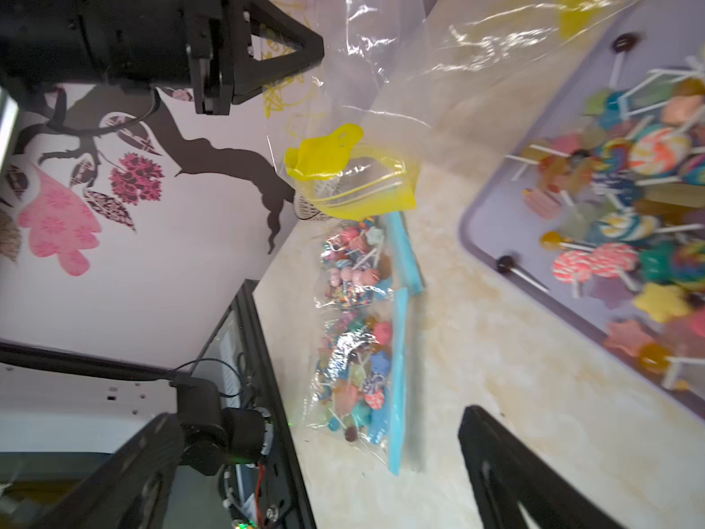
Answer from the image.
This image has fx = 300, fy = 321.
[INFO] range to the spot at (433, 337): 314 mm.
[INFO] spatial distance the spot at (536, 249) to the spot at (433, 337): 117 mm.
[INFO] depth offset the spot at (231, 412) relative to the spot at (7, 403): 156 mm.
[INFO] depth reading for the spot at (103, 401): 283 mm.
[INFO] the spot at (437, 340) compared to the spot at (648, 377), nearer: The spot at (648, 377).
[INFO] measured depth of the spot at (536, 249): 275 mm.
